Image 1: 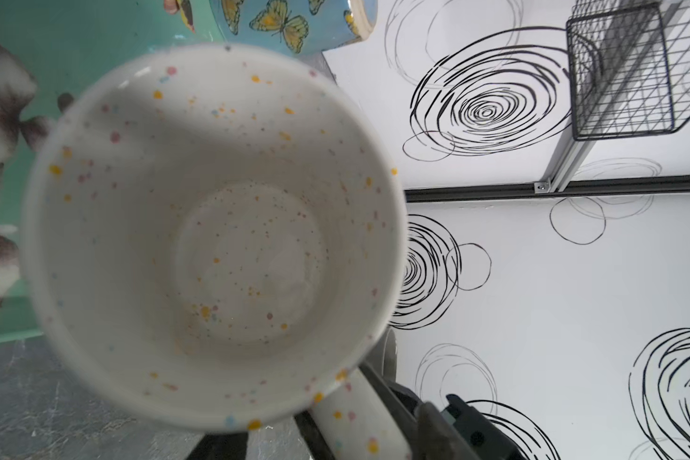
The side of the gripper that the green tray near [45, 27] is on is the left.
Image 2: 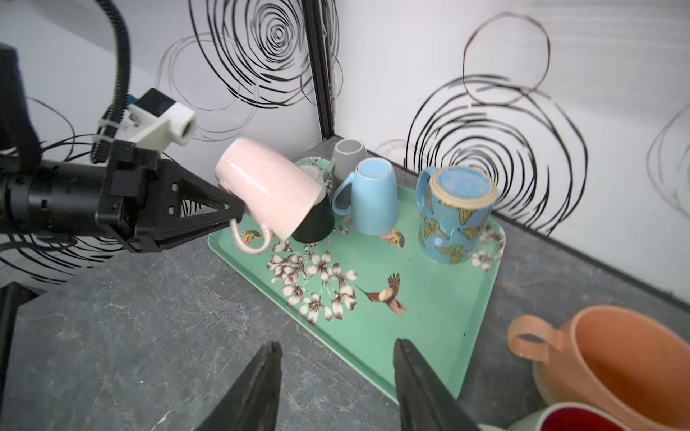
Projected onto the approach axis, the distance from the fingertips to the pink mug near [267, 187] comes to 18.0 centimetres.
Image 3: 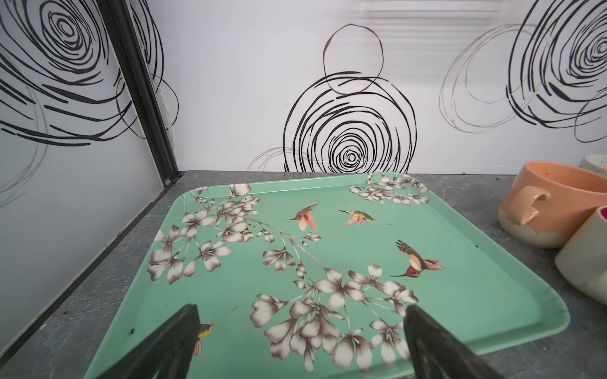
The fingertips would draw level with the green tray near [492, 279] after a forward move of 12.2 centimetres.
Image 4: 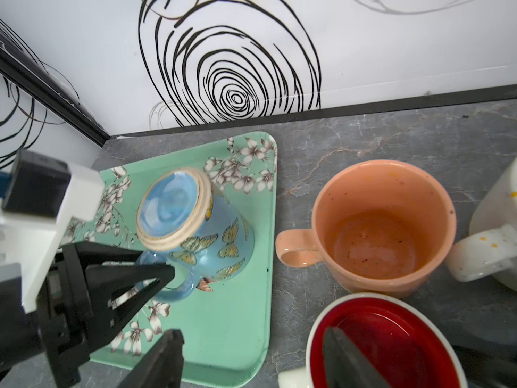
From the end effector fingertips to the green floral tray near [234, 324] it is 18.5 centimetres.
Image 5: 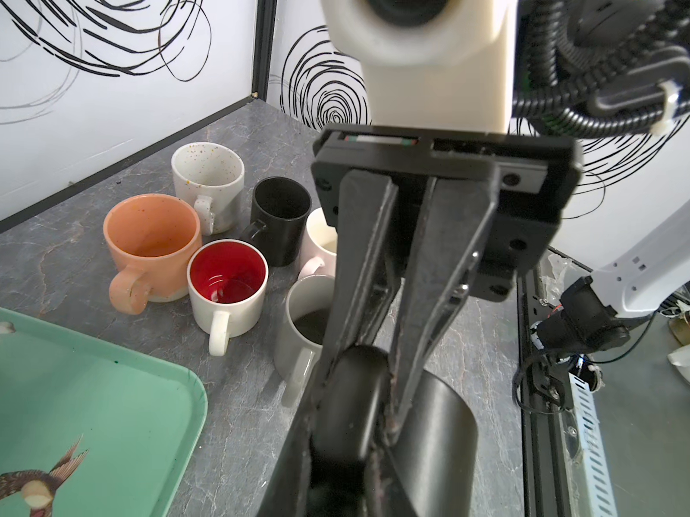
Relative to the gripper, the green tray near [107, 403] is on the left.
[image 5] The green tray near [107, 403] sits 28.3 centimetres from the camera.
